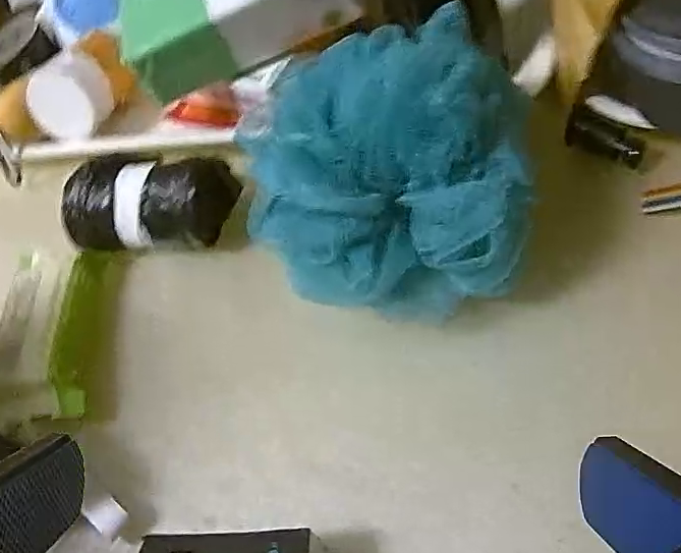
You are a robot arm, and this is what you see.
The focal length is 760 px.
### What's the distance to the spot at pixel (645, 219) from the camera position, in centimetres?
About 34.3 cm.

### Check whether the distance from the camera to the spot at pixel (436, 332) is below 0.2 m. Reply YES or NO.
NO

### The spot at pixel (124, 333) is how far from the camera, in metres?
It's about 0.389 m away.

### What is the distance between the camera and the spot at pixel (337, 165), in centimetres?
Somewhere near 30.3 cm.

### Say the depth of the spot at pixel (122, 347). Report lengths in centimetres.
38.3 cm from the camera.

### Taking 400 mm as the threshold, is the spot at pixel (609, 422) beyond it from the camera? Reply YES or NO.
NO

